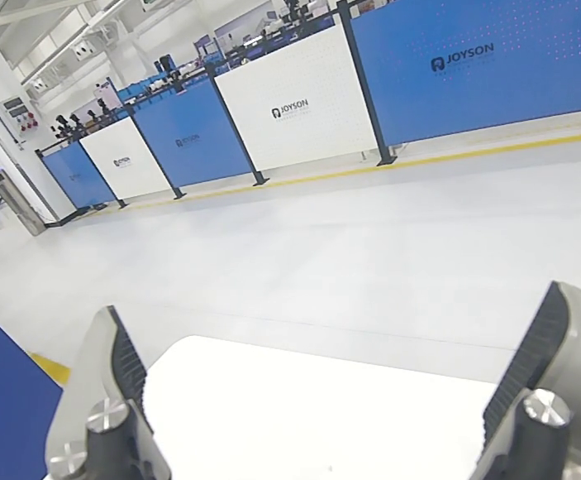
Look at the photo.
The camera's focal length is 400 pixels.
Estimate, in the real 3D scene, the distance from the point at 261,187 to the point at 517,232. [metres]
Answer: Around 2.814 m
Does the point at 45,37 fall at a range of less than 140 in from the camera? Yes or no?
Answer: No
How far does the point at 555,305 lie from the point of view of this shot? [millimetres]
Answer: Around 84 mm
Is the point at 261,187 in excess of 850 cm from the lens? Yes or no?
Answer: No
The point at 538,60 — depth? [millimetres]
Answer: Around 2457 mm
